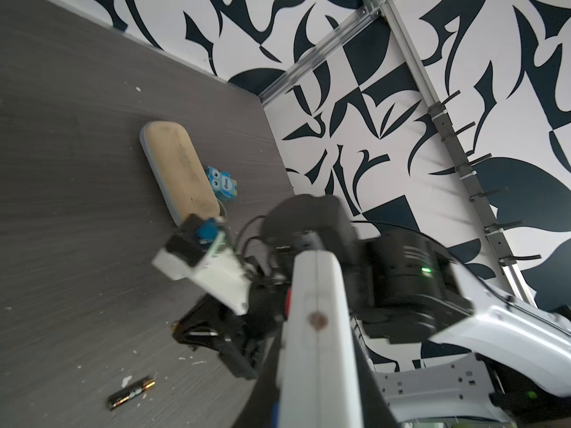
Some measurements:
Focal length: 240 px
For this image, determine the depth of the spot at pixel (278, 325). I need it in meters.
0.237

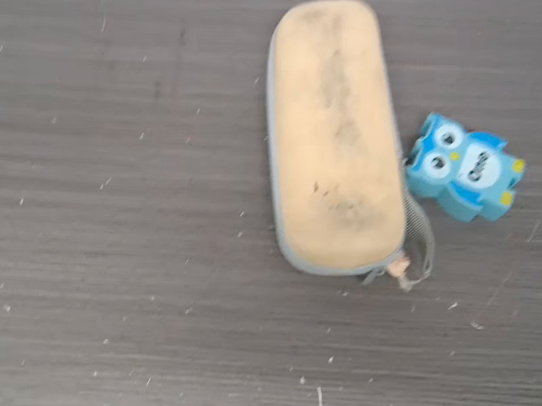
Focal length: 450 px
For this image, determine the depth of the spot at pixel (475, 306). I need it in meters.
0.292

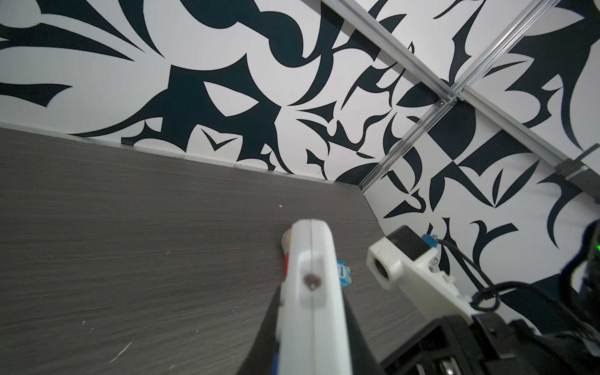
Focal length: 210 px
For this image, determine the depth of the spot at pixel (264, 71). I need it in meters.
0.447

